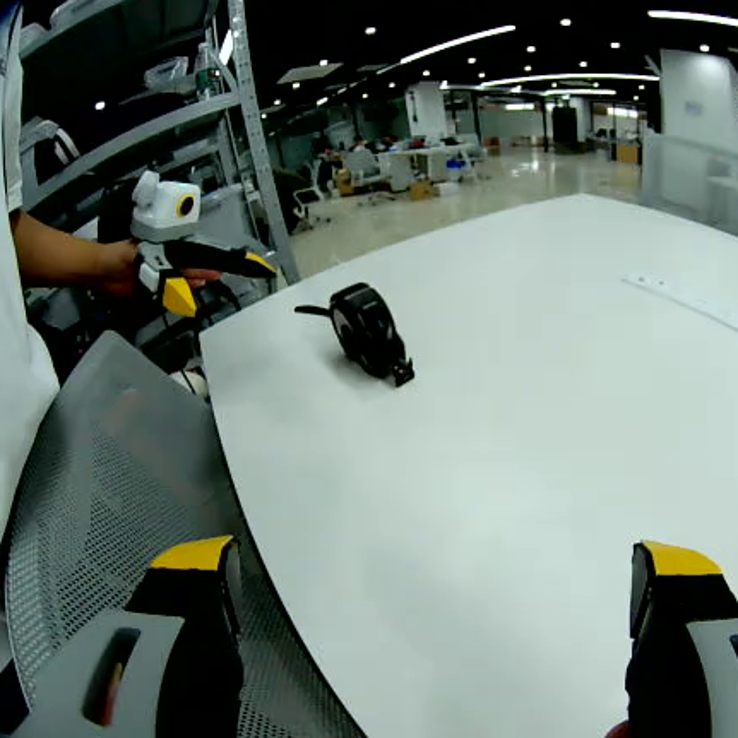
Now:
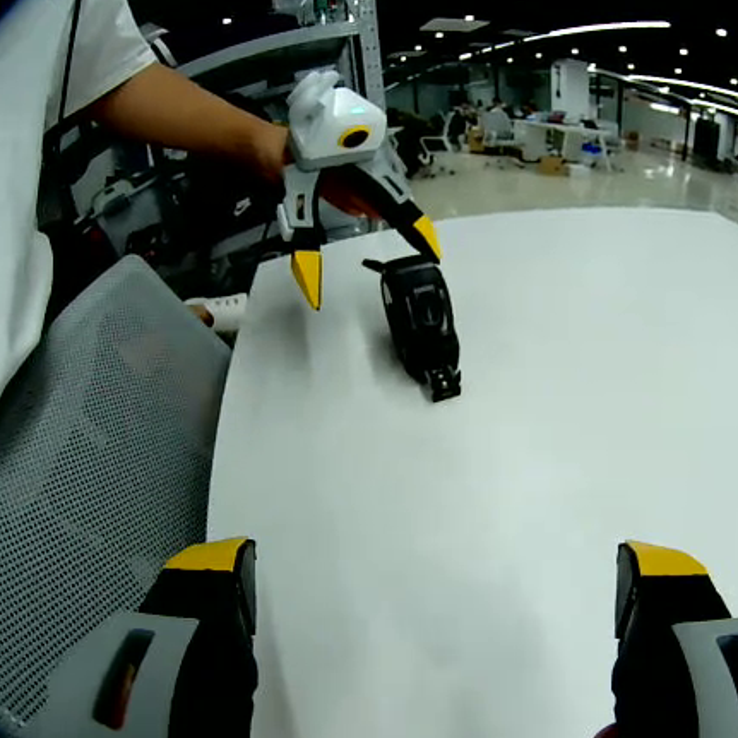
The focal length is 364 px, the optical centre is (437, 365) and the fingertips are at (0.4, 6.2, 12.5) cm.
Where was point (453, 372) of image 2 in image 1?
[404, 362]
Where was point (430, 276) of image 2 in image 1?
[371, 295]
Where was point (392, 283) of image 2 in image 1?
[344, 307]
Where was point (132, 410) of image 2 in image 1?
[150, 466]
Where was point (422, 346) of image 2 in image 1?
[376, 351]
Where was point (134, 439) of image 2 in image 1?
[159, 491]
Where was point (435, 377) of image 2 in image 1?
[393, 369]
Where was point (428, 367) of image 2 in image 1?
[385, 362]
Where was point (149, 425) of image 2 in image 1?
[167, 478]
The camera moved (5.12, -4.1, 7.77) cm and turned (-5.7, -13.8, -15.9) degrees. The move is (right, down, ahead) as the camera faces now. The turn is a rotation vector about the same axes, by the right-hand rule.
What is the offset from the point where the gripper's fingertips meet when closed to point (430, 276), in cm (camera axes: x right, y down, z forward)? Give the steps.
Same point in image 1: (371, 295)
Lens distortion: small
Corrected for the turn = (371, 295) rotated by (5.7, 13.8, 15.9) degrees = (485, 254)
Parallax in x = 485 - 430 = 55 px
Pixels from centre = 485 - 437 = 48 px
Depth = (focal length × move right - pixels from centre × move ahead) / parallax = (364 × 5.12 - 48 × 7.77) / 55 = (1863.68 - 372.96) / 55 = 1490.72 / 55 = 27.1 cm
Right of the camera ≈ -0.5 cm
Down from the camera ≈ -6.8 cm
From the fingertips = (right, down, depth) - fingertips = (-0.5, -6.8, 27.1) - (0.4, 6.2, 12.5) = (-0.9, -13.0, 14.6) cm
Between the fingers? no
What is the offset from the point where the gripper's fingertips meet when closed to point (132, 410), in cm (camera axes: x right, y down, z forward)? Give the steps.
Same point in image 1: (150, 466)
Lens distortion: too large to triangulate
Estimated depth ≈ 21.6 cm
Right of the camera ≈ -24.7 cm
Down from the camera ≈ 3.6 cm
From the fingertips = (right, down, depth) - fingertips = (-24.7, 3.6, 21.6) - (0.4, 6.2, 12.5) = (-25.1, -2.6, 9.1) cm
Between the fingers? no
